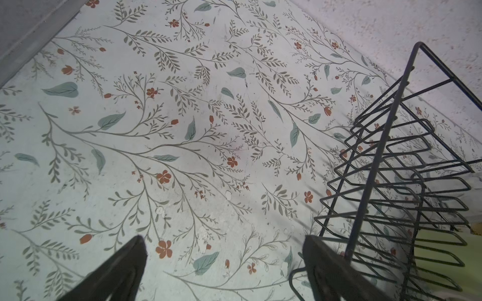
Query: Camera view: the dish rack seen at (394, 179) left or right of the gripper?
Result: Right.
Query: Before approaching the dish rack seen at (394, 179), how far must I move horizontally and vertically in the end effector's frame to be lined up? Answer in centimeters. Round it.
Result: Right: 31 cm, then down: 10 cm.
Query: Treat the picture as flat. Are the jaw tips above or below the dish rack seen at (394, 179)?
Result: Below.
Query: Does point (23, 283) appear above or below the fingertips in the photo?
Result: Below.
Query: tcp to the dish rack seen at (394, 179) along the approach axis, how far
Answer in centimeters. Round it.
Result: 19 cm.
